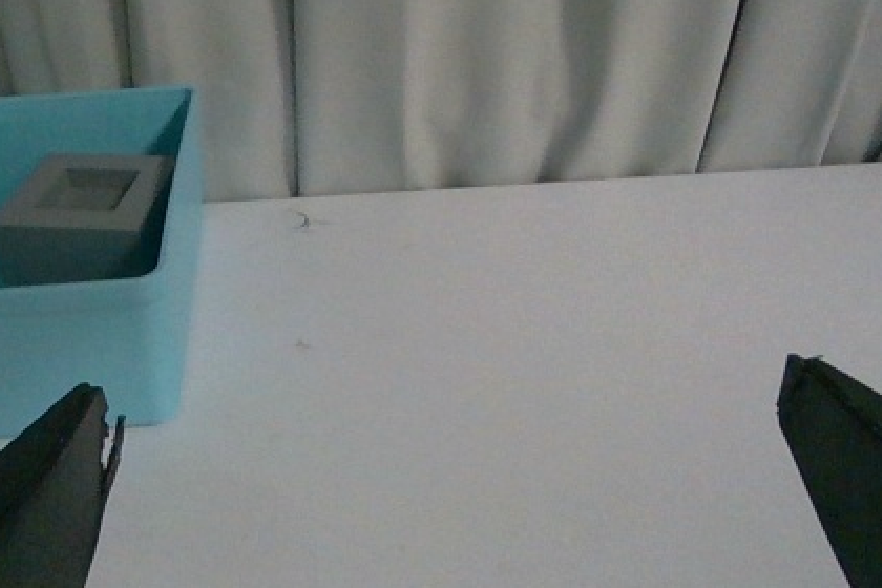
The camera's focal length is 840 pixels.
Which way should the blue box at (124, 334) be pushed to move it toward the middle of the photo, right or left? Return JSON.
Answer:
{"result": "right"}
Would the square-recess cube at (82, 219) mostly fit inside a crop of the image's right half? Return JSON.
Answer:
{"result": "no"}
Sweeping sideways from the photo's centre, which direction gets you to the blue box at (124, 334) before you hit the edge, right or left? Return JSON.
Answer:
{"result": "left"}
